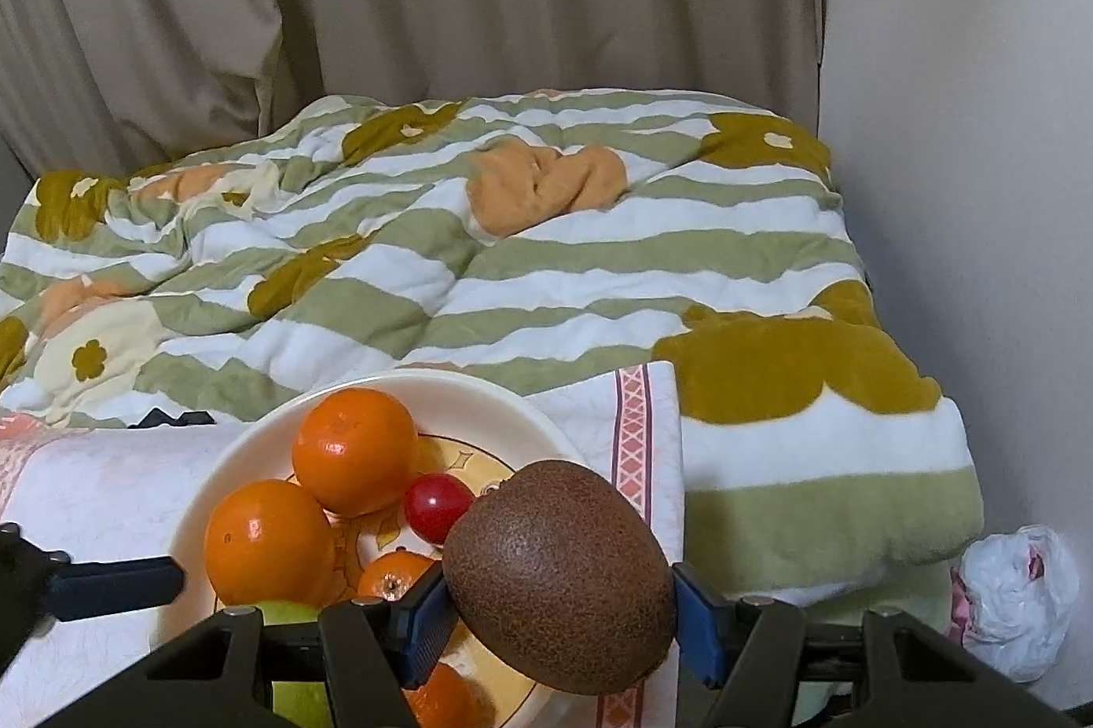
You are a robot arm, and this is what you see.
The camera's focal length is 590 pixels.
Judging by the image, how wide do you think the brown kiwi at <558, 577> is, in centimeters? 5.6
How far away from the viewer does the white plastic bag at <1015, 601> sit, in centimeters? 42.1
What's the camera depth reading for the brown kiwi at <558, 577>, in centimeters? 11.8
